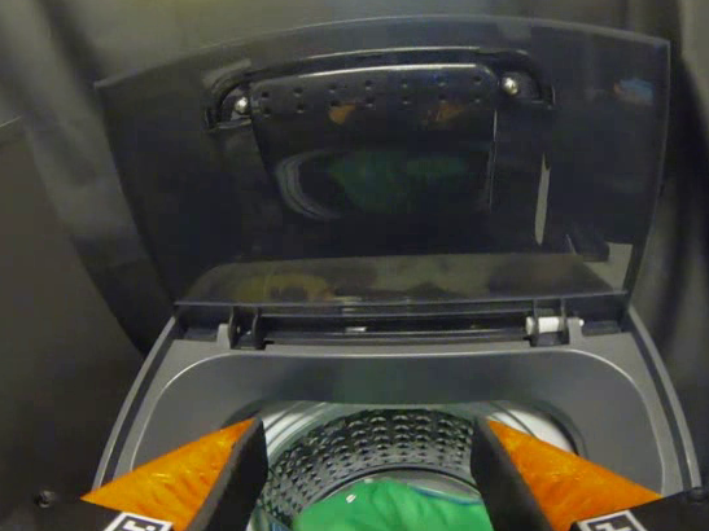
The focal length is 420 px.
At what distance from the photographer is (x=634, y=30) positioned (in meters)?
0.612

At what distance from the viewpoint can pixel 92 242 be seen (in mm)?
858

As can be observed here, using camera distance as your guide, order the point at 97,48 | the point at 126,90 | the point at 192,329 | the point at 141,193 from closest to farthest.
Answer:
the point at 126,90 → the point at 141,193 → the point at 192,329 → the point at 97,48

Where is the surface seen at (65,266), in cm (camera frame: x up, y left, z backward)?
(-0.1, 24.3, -29.8)

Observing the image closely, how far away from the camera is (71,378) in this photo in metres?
0.290

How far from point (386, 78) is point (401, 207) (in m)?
0.093

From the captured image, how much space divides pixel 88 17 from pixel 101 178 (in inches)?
16.47

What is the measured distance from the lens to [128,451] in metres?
0.238

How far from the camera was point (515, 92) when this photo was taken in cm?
21.1

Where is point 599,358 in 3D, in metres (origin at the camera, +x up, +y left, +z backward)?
(-0.072, -0.163, -0.245)

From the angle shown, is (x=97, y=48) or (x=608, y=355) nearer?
(x=608, y=355)

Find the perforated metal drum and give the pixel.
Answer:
(366, 452)

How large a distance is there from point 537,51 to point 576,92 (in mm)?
36

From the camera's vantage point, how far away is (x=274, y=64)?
0.710 feet

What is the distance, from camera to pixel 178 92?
0.228 meters

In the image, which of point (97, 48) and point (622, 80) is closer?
point (622, 80)

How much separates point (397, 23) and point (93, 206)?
34.22 inches

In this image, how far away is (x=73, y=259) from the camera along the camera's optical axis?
1.009 feet
